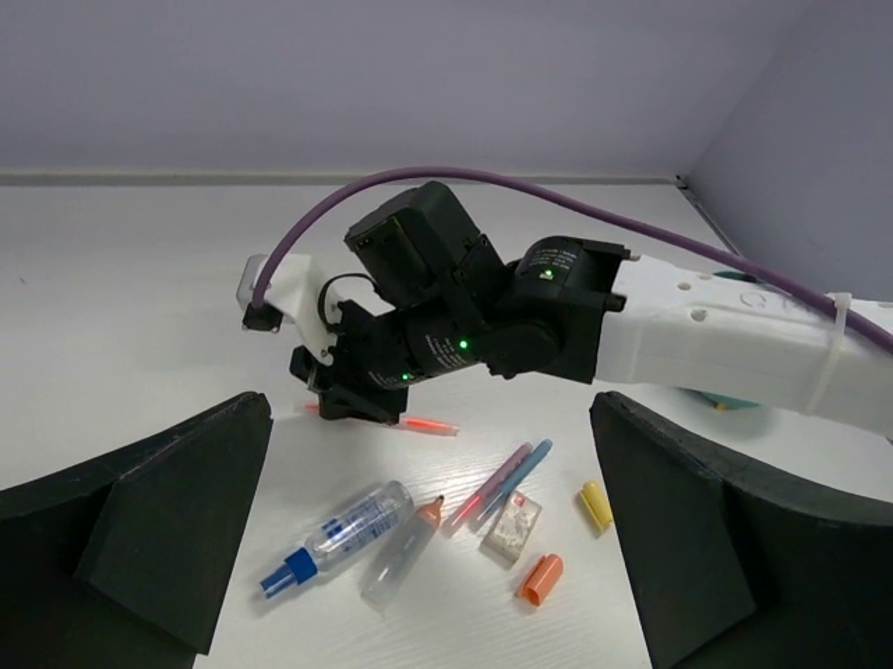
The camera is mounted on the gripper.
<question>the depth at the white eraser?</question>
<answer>Somewhere near 46.2 centimetres.</answer>
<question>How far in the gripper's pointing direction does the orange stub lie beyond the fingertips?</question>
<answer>4.8 centimetres ahead.</answer>
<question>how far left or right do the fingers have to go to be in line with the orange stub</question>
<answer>7.9 centimetres right to line up with the orange stub.</answer>
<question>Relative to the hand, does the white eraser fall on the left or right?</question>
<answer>Right!</answer>
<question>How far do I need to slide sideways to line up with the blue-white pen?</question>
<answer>Probably 7.4 centimetres right.</answer>
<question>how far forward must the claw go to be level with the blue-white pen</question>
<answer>That'd be 14.3 centimetres.</answer>
